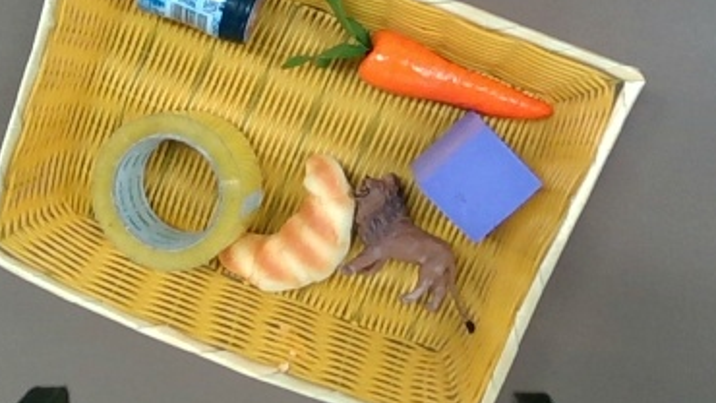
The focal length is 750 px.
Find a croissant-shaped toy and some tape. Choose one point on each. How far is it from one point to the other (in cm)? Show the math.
Croissant-shaped toy: pixel (285, 260), depth ~ 54.6 cm
Tape: pixel (155, 245), depth ~ 53.0 cm
Difference across the image ~ 9.2 cm
Depth difference = 54.6 - 53.0 = 1.6 cm
Straight-line distance = sqrt(difference across the image**2 + depth difference**2) = sqrt(9.2**2 + 1.6**2) = 9.3 cm
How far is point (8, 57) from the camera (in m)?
0.571
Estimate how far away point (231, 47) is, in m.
0.557
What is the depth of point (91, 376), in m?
0.610
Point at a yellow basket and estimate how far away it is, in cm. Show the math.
Position in the image: (339, 341)
Opposite edges: (28, 68), (554, 263)
Span in pixels = sqrt((554 - 28)**2 + (263 - 68)**2) = 561 px
Actual span ~ 38.3 cm
Distance from the camera = focal length * actual span / span in pixels = 750 * 38.3 / 561 = 51.2 cm
